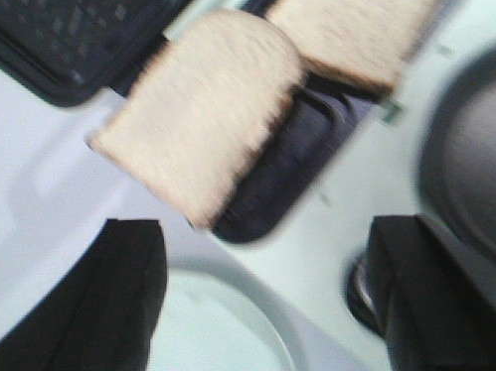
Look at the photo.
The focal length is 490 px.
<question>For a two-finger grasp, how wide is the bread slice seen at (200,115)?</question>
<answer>I'd say 134 millimeters.</answer>
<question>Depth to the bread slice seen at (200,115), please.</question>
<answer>It's about 319 millimeters away.</answer>
